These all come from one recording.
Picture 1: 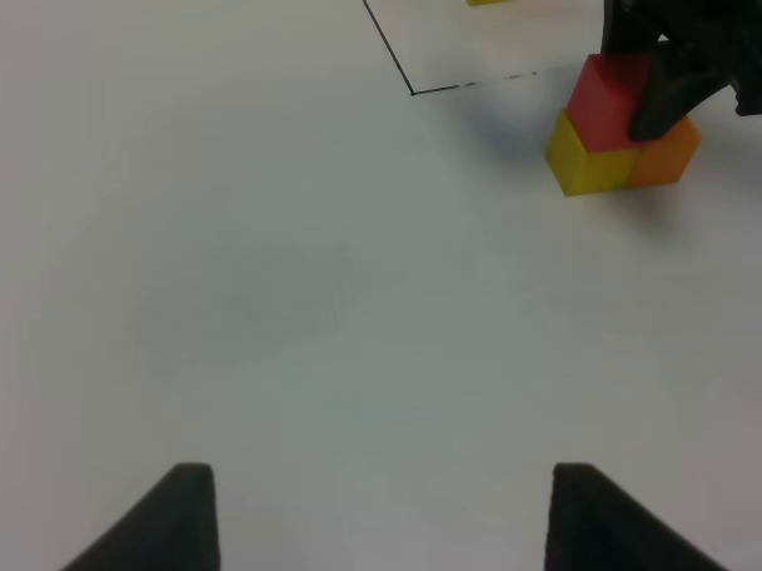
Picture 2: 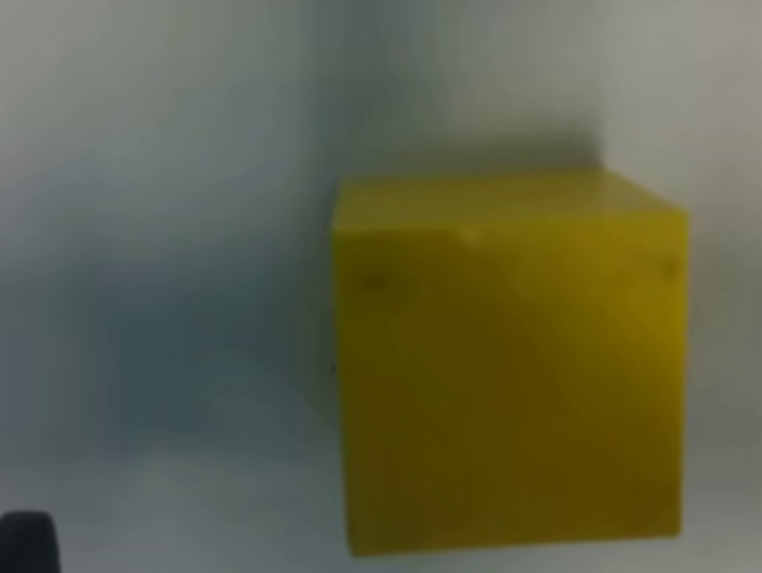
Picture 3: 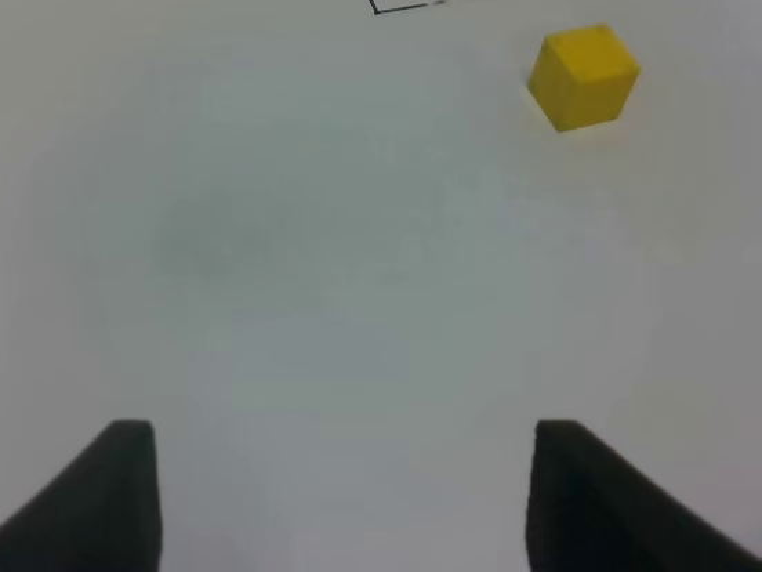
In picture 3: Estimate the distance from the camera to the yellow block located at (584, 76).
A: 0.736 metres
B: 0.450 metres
B: 0.450 metres
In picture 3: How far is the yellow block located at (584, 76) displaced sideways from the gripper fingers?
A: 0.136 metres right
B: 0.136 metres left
A: 0.136 metres right
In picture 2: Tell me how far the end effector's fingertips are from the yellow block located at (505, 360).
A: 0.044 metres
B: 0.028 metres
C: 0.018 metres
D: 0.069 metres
B: 0.028 metres
